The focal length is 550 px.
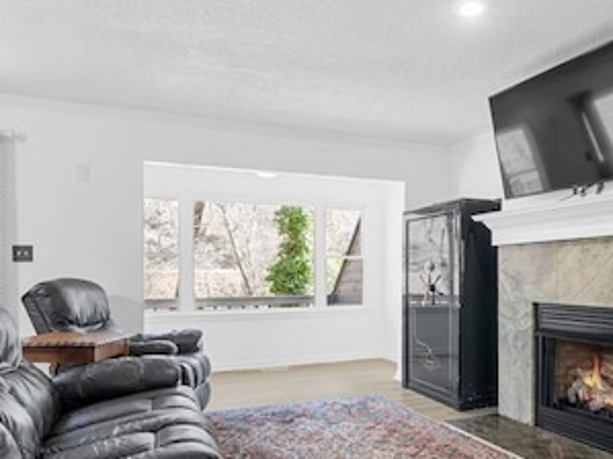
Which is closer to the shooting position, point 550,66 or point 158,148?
point 550,66

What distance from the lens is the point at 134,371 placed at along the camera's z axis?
2.60 meters

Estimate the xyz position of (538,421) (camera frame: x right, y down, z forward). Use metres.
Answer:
(1.58, 1.30, 3.46)

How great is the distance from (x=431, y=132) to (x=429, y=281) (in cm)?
141

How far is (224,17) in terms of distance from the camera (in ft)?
9.76

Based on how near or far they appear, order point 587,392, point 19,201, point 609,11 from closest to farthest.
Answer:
point 609,11
point 587,392
point 19,201

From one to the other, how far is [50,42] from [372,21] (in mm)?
1821

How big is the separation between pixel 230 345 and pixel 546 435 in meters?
3.58

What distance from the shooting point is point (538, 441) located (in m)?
3.17

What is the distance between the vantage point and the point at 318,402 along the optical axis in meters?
4.26

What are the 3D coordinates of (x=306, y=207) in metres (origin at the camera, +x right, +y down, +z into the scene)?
(0.05, -0.22, 6.43)

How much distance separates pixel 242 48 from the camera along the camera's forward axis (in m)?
3.34

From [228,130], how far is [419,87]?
1731 millimetres

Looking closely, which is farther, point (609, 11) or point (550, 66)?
point (550, 66)

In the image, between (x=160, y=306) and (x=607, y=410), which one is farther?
(x=160, y=306)

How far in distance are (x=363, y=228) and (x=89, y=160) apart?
3.20 meters

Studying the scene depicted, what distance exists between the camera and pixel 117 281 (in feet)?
14.8

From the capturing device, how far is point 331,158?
5.05 meters

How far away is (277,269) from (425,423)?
313 centimetres

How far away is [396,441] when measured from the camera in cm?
321

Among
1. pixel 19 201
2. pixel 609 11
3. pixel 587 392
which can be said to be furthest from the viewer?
pixel 19 201

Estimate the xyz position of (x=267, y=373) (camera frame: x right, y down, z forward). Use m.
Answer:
(-0.37, 1.53, 5.72)

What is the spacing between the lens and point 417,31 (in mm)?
3011
